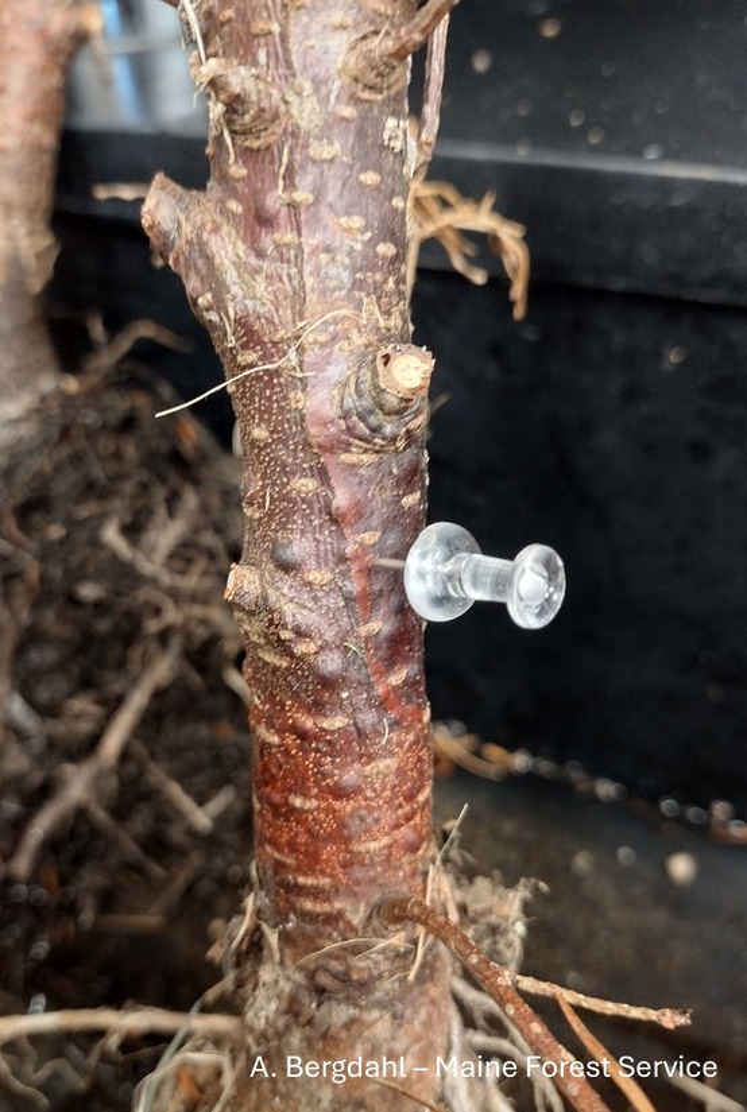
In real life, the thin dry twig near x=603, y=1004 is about 1.5 centimeters long.
